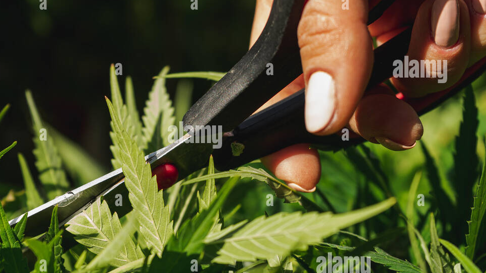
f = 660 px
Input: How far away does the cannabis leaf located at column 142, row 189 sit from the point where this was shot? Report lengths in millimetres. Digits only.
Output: 163
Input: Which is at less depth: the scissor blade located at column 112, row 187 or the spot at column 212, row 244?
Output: spot at column 212, row 244
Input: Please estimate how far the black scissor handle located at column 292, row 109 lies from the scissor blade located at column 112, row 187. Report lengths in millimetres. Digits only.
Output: 58
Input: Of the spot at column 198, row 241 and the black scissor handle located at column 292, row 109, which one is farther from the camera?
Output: black scissor handle located at column 292, row 109
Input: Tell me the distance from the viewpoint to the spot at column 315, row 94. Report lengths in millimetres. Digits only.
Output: 169
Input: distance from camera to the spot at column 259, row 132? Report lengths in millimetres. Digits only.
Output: 201
